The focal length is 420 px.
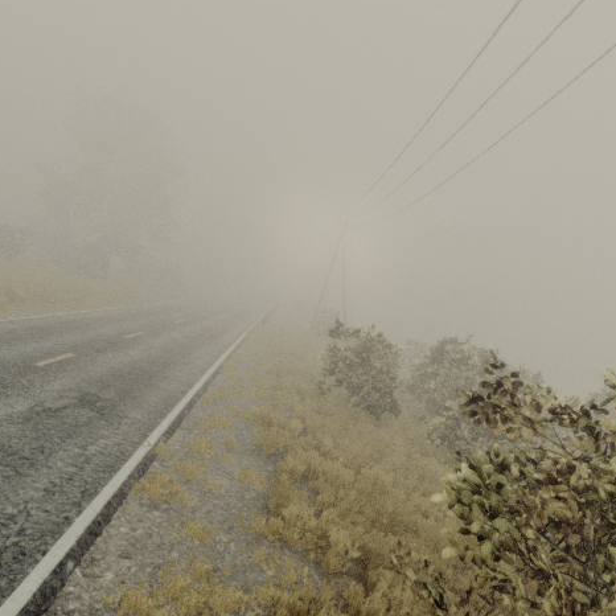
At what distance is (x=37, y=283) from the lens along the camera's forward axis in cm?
2464

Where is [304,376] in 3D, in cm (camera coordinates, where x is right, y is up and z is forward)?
(-16, -294, 1880)

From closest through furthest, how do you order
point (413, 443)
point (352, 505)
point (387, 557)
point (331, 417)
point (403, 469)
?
point (387, 557) → point (352, 505) → point (403, 469) → point (413, 443) → point (331, 417)

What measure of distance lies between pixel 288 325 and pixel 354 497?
111 feet

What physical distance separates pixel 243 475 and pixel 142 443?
2023 mm

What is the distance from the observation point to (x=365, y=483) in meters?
8.22

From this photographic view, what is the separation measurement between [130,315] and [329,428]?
14900 mm

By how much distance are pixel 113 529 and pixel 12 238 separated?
3470 cm

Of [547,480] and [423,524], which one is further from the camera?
[423,524]

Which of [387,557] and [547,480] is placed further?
[387,557]

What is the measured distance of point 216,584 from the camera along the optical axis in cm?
519

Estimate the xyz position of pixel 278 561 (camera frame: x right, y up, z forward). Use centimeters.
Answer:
(-41, -344, 605)

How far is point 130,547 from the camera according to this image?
556 cm

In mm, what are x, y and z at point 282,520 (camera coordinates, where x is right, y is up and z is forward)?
(-426, -3450, 7183)

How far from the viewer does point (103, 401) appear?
9.52m

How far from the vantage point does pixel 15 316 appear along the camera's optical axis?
16211mm

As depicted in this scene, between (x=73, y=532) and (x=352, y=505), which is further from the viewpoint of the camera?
(x=352, y=505)

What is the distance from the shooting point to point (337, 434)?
11.9 metres

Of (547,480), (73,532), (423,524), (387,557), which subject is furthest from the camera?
(423,524)

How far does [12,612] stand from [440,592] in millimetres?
4696

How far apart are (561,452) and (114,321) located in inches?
729

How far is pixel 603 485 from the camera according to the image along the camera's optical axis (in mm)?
4079
